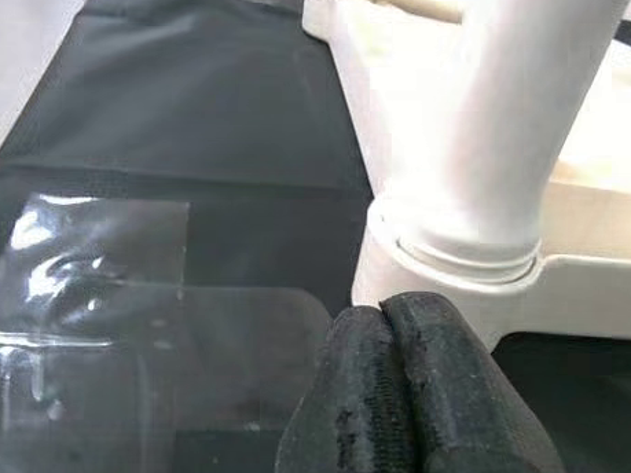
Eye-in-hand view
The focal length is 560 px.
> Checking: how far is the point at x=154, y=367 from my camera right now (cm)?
about 17 cm
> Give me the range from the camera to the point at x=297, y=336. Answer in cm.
about 18 cm
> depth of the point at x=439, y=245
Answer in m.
about 0.16 m
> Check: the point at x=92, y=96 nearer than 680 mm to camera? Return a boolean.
true
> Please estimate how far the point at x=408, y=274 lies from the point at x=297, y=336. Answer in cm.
about 4 cm
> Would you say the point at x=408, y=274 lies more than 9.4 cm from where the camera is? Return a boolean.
true
